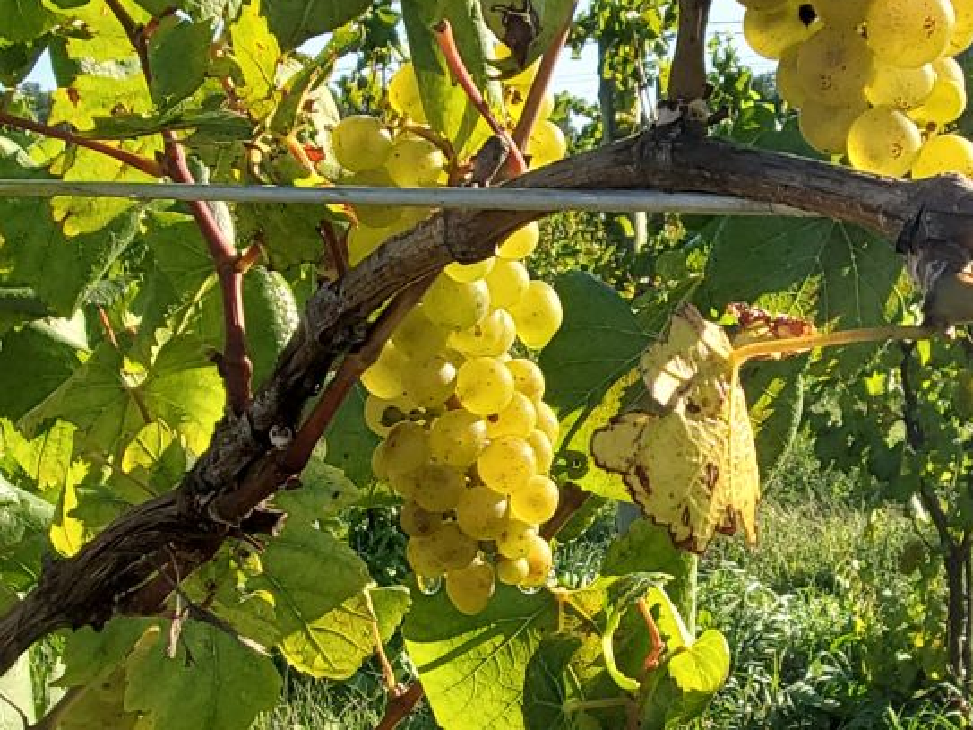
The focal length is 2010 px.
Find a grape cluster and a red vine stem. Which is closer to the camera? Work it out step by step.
Grape cluster: pixel (461, 391), depth ≈ 56.2 cm
Red vine stem: pixel (477, 97), depth ≈ 47.0 cm
Comparison: 47.0 < 56.2
Answer: red vine stem
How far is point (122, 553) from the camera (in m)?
0.551
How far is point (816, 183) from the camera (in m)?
0.398
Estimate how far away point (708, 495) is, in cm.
38.2
